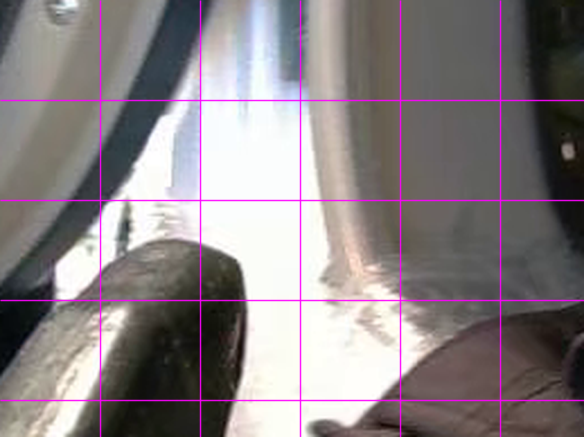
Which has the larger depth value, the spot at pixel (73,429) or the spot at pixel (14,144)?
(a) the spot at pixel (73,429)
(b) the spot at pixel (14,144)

b

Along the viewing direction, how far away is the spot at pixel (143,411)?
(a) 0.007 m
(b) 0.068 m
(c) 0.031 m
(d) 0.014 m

b

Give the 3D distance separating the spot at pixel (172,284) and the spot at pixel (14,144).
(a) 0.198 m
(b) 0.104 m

a

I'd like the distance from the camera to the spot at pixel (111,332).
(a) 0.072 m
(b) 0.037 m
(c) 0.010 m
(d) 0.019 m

a

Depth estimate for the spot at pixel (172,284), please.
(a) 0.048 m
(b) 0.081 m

b

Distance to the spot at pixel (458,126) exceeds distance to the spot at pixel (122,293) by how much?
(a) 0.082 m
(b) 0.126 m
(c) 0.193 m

c

